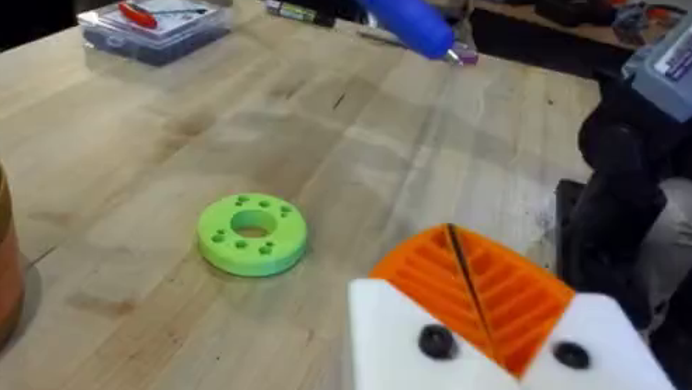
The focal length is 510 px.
Measured from the camera, the surface at (280, 291) is 38.1 cm away.
The estimated depth of the surface at (112, 295) from the camera is 35.2 cm.
The surface at (149, 232) and the surface at (455, 274) sit about 33.3 cm from each other.
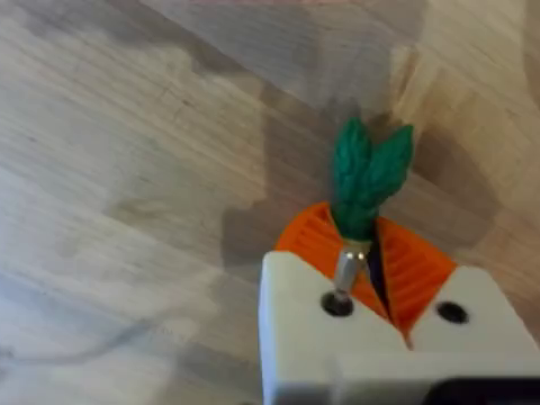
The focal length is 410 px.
Measured from the camera, the surface at (27, 290) is 19.5 cm away.
The estimated depth of the vegetable at (371, 172) from the camera is 19.1 cm.
The surface at (525, 57) and the vegetable at (371, 172) sit about 8.9 cm from each other.
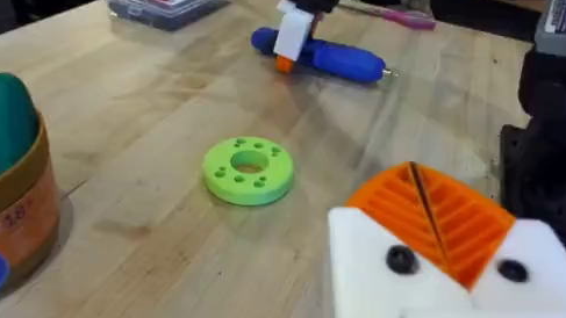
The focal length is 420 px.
Measured from the camera, the blue-handled screwdriver at (329, 55) is 60.2 cm away.
The estimated depth of the ochre bucket at (9, 199) from the camera is 26.8 cm.
The ochre bucket at (9, 199) and the blue-handled screwdriver at (329, 55) sit about 44.3 cm from each other.
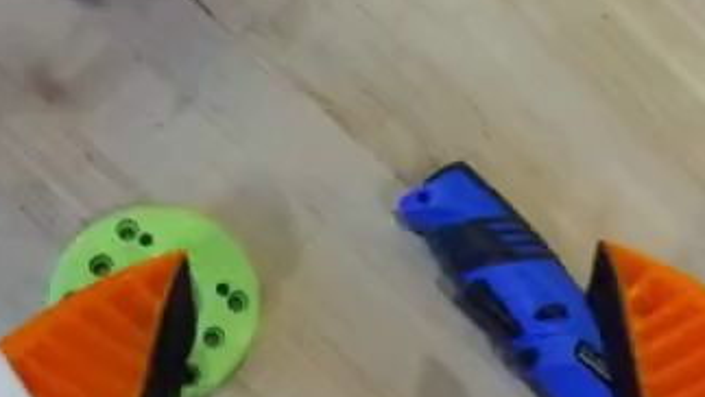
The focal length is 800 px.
Measured from the camera, the blue screwdriver at (524, 304) is 38.2 cm away.
The estimated depth of the surface at (201, 258) from the camera is 36.0 cm.
The blue screwdriver at (524, 304) and the surface at (328, 326) sit about 9.6 cm from each other.
